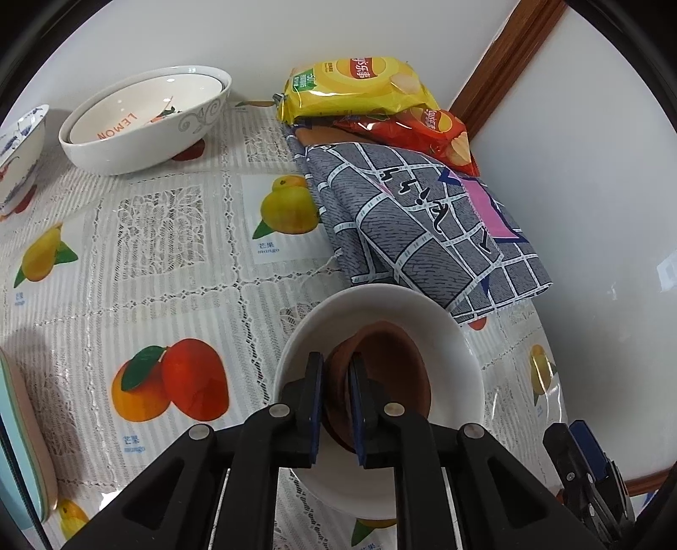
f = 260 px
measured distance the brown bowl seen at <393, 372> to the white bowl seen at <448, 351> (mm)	41
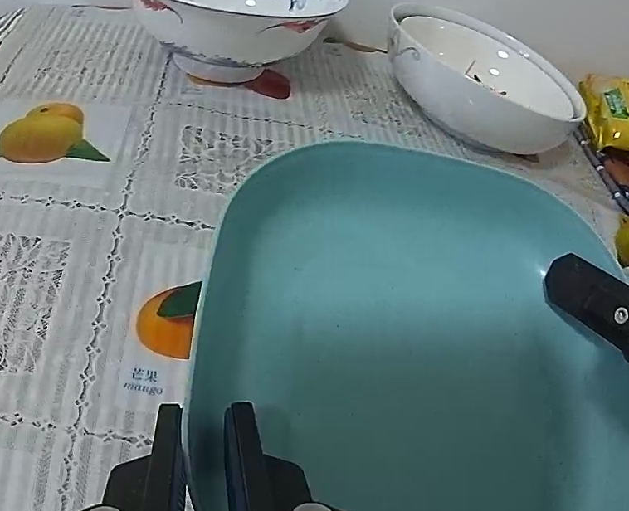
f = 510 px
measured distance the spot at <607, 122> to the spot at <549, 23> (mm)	129
